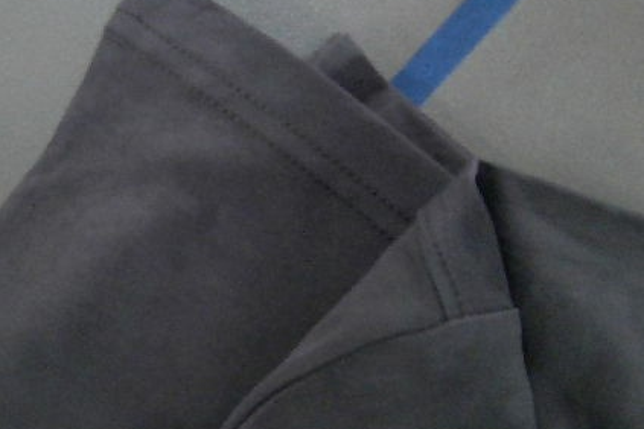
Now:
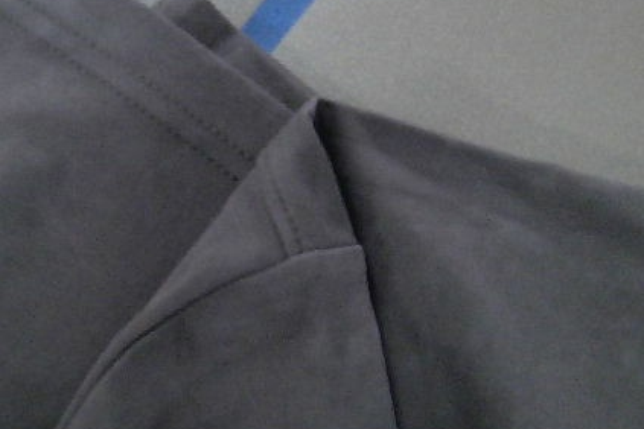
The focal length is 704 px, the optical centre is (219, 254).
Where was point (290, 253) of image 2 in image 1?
[449, 316]
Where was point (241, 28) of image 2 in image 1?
[391, 81]
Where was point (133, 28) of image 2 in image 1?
[286, 79]
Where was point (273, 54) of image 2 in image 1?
[422, 107]
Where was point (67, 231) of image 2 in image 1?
[213, 275]
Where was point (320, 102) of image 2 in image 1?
[481, 165]
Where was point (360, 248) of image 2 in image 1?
[517, 312]
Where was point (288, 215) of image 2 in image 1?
[447, 276]
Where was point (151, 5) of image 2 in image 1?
[306, 58]
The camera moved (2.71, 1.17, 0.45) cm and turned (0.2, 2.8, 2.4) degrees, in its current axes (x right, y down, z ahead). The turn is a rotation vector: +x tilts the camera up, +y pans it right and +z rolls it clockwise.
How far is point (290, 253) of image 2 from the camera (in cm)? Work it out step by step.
Same point in image 1: (449, 316)
Lens distortion: small
With the camera's turn undone = (449, 316) rotated by (-0.2, -2.8, -2.4) degrees = (414, 309)
Disparity in x = 414 - 290 = 124 px
Pixels from centre = 414 - 219 = 195 px
Depth = (focal length × move right - pixels from centre × move ahead) / disparity = (704 × 2.71 - 195 × 0.45) / 124 = (1907.84 - 87.75) / 124 = 1820.09 / 124 = 14.7 cm
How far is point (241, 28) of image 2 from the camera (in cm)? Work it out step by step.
Same point in image 1: (391, 81)
Lens distortion: small
With the camera's turn undone = (391, 81) rotated by (-0.2, -2.8, -2.4) degrees = (348, 79)
Disparity in x = 348 - 241 = 107 px
Pixels from centre = 348 - 219 = 129 px
Depth = (focal length × move right - pixels from centre × move ahead) / disparity = (704 × 2.71 - 129 × 0.45) / 107 = (1907.84 - 58.05) / 107 = 1849.79 / 107 = 17.3 cm
